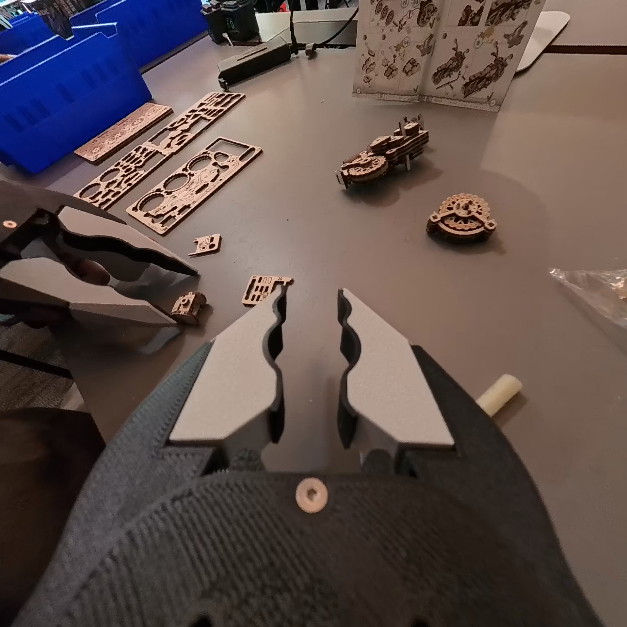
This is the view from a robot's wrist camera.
Question: Quick check: how far is the instruction sheet at (437,51) from the wheel assembly at (461,220)?
[A] 22.5cm
[B] 42.7cm
Answer: A

Question: If I'm looking through this camera, how far away is the instruction sheet at (437,51)?
[A] 27.6cm
[B] 16.6cm
Answer: A

Question: Is it the partly built model at (386,156) or the wheel assembly at (461,220) that's closer to the camera?
[A] the partly built model
[B] the wheel assembly
Answer: B

Question: How far does the camera sit from the surface at (525,264)?
[A] 69.4cm
[B] 18.0cm
[C] 28.2cm
[D] 44.3cm
Answer: B

Question: Could you estimate how far the surface at (607,459) is from the camera?
[A] 22.6cm
[B] 12.2cm
[C] 6.6cm
Answer: B

